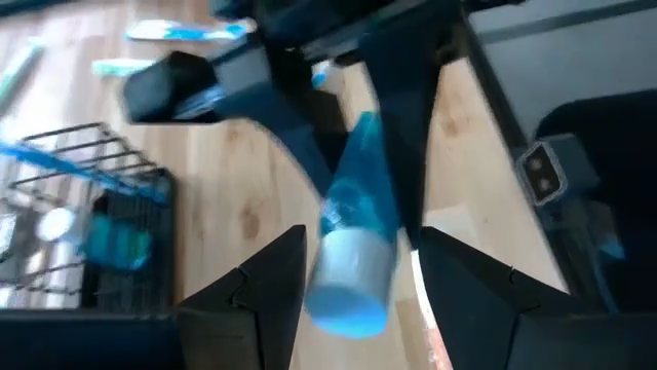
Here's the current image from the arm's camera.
(1) Check which of pixel 581,258 and pixel 551,17 is farther from the camera.
Solution: Farther: pixel 551,17
(2) Pixel 419,124 is less than 0.045 m from camera, true? Write 1 for yes and 0 for no.
Solution: 0
(3) I'd like to know which is nearer the camera: pixel 285,212 or pixel 397,295.
Solution: Pixel 397,295 is in front.
